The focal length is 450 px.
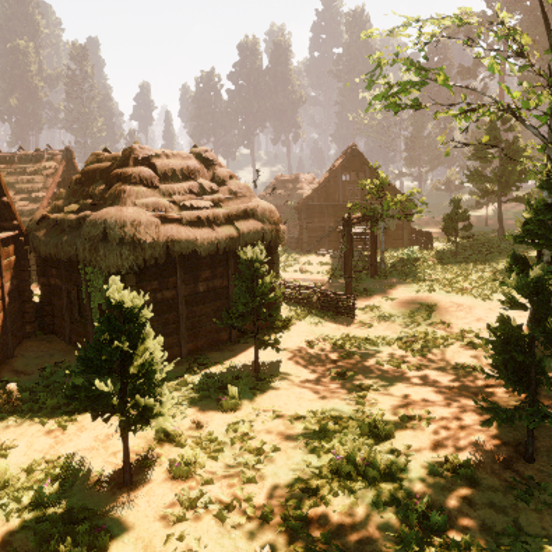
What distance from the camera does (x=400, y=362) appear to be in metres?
13.7

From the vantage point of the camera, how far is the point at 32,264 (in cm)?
2592

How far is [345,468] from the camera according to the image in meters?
8.29

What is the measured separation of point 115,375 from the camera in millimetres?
12805

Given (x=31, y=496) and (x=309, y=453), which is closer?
(x=31, y=496)

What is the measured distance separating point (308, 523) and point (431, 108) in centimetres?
7598

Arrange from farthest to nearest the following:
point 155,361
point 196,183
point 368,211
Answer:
point 368,211 → point 196,183 → point 155,361

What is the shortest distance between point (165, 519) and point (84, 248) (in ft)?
24.2

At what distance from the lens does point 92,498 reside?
25.9 ft

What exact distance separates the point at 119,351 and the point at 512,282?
697cm

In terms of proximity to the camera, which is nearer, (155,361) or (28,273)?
(155,361)

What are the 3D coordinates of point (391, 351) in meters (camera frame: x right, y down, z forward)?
(3.72, 2.38, 14.78)

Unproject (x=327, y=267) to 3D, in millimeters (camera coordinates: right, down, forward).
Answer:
(3043, -586, 26753)

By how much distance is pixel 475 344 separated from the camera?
1454 centimetres

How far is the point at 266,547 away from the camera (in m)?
6.45

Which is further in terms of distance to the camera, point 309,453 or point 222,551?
point 309,453

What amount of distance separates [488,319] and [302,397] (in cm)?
864

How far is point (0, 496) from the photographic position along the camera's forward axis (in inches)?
309

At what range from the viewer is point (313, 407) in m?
11.0

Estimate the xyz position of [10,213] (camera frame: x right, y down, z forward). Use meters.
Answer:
(-8.56, -2.06, 14.01)

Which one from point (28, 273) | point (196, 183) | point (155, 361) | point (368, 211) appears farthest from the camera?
point (368, 211)

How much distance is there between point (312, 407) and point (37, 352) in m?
9.66

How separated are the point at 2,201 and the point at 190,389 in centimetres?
815
